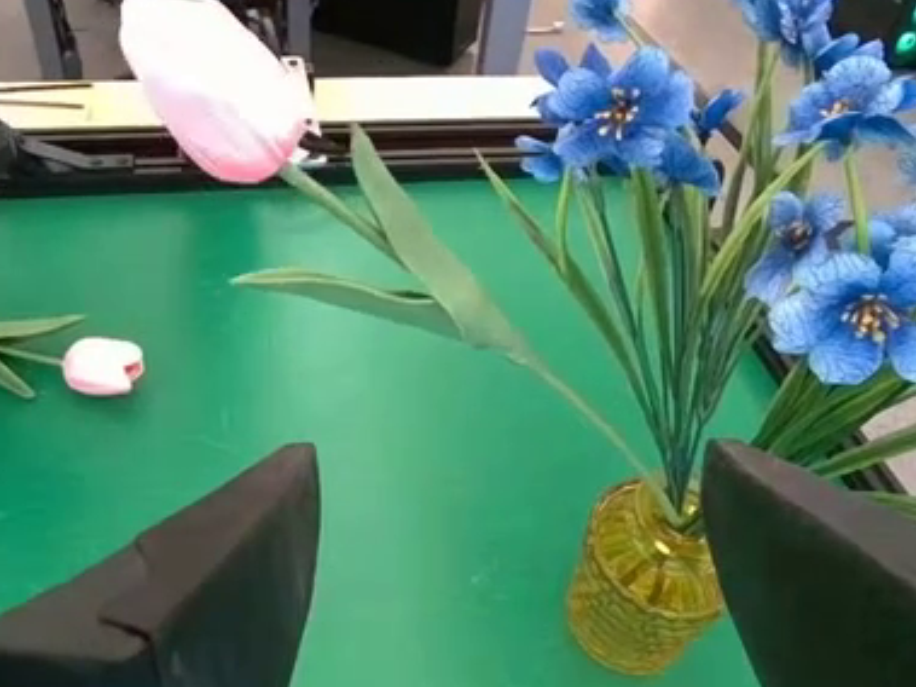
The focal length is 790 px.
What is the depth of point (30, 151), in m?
0.576
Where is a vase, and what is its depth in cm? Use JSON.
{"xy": [644, 593], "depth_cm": 32.9}
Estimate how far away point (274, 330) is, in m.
0.523
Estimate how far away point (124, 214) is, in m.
0.593
